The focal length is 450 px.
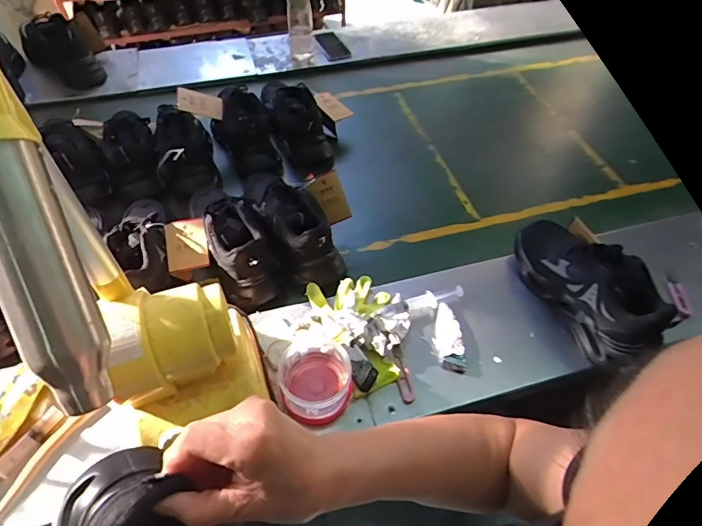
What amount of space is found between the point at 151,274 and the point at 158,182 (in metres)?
0.312

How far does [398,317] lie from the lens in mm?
738

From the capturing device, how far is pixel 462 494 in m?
0.404

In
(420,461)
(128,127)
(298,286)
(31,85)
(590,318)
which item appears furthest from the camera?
(31,85)

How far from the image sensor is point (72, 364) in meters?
0.332

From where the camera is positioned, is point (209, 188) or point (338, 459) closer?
point (338, 459)

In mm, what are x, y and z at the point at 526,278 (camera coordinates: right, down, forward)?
(304, 26, 788)

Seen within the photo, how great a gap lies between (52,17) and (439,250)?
1.185 metres

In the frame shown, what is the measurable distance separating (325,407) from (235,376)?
0.127 metres

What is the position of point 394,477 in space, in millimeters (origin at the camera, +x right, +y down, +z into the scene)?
(34, 169, 358)

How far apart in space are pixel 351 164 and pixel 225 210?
0.387m

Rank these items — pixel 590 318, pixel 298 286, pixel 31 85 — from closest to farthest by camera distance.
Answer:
pixel 590 318 < pixel 298 286 < pixel 31 85

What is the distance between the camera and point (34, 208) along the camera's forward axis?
1.071 ft

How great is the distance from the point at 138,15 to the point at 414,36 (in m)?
1.721

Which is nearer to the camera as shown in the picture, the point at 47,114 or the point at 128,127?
the point at 128,127

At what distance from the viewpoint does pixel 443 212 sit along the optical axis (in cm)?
102.3

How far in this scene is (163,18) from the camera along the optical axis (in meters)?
2.422

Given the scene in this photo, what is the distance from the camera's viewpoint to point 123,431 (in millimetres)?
616

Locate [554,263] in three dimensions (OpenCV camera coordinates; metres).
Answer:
(0.326, 0.000, 0.729)

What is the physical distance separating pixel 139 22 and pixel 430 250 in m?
2.360

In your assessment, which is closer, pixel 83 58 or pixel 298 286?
pixel 298 286

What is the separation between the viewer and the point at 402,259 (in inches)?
35.12

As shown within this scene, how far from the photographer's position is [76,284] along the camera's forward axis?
339 millimetres
